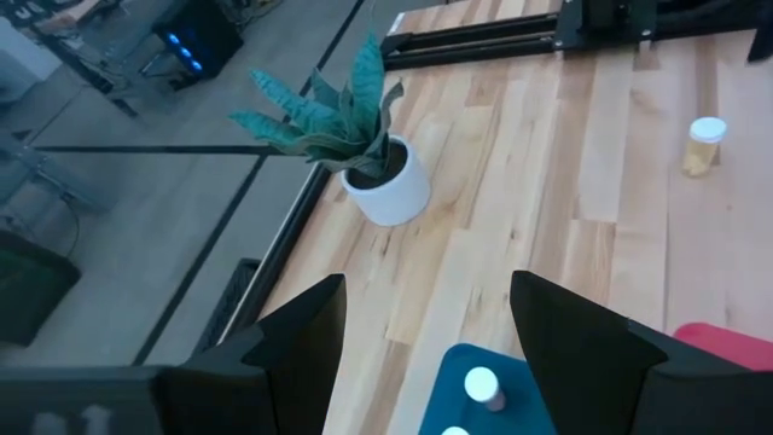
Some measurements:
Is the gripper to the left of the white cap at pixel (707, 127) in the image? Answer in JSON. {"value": true}
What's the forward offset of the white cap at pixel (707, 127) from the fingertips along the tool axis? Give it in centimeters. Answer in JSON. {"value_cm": 27.8}
